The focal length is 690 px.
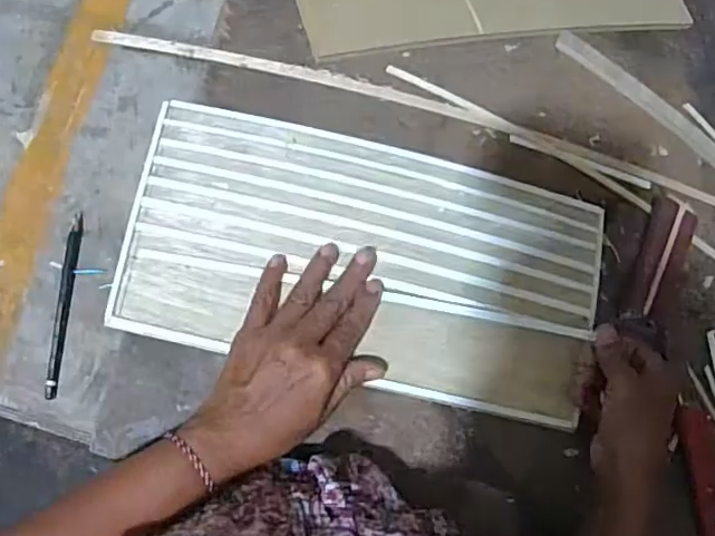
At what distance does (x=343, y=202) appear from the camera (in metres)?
0.480

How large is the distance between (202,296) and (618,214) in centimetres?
33.1

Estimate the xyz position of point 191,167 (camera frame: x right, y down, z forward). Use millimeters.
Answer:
(-113, -71, 465)

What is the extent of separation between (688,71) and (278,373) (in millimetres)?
475

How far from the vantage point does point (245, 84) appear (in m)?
0.490

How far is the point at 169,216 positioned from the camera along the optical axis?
0.454 meters

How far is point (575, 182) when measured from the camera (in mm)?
521

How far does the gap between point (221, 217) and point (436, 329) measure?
16.6 cm

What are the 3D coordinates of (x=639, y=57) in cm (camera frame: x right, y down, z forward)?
(26.1, -18.9, 56.2)

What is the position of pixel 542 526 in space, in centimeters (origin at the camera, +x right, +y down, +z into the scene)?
(14.1, 17.9, 46.0)

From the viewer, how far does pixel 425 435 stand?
1.508ft

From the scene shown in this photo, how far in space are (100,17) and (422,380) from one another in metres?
0.404

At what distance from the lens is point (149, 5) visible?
55.4cm

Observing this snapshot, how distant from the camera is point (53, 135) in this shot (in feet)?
1.693

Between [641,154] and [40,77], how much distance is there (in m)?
0.509

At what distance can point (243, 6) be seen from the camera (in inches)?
20.14

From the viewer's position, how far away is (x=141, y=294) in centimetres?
44.0
